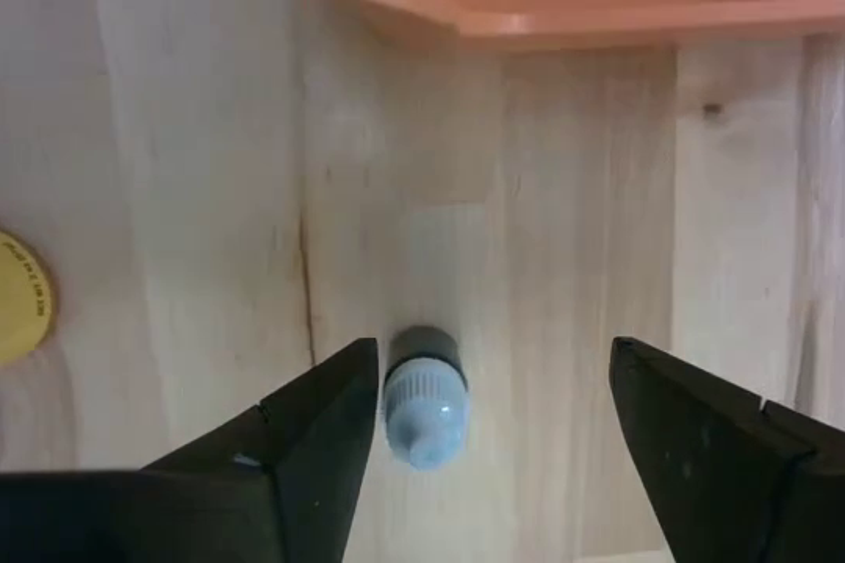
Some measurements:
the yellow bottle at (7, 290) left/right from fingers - 4 inches left
